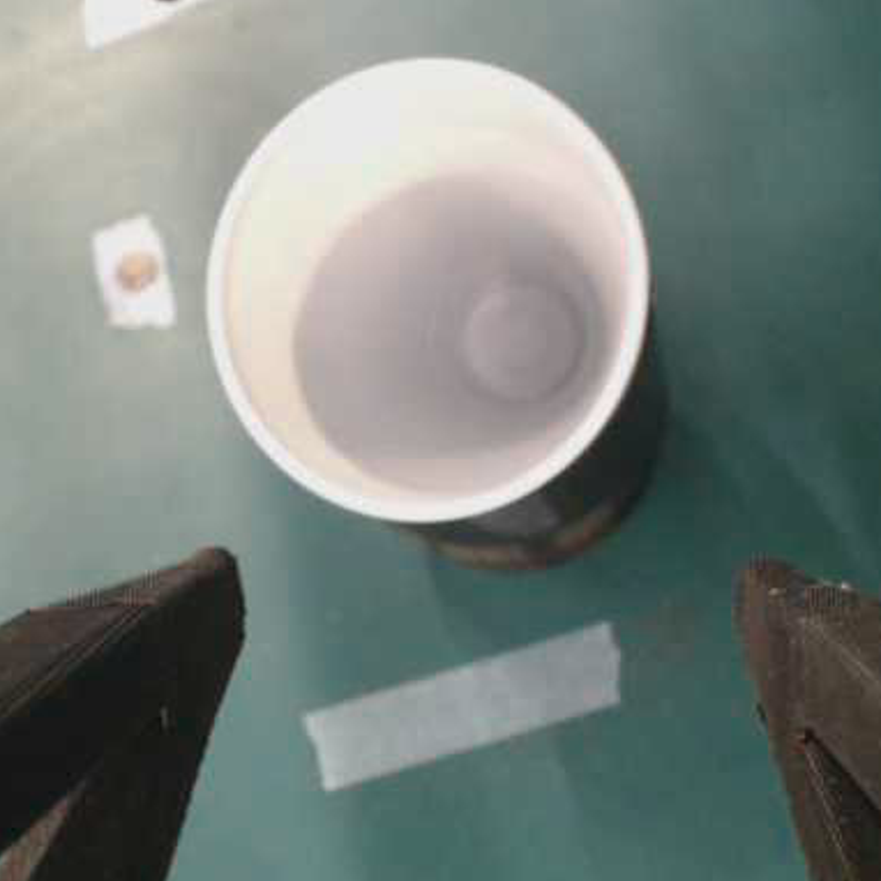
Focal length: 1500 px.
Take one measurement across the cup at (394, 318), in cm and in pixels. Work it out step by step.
Actual size ≈ 8.0 cm
Edges: (210, 334), (651, 297)
Size in pixels = √((651 - 210)² + (334 - 297)²) = 443 px
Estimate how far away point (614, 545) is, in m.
0.333
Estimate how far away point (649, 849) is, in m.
0.315
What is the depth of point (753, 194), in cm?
34.9
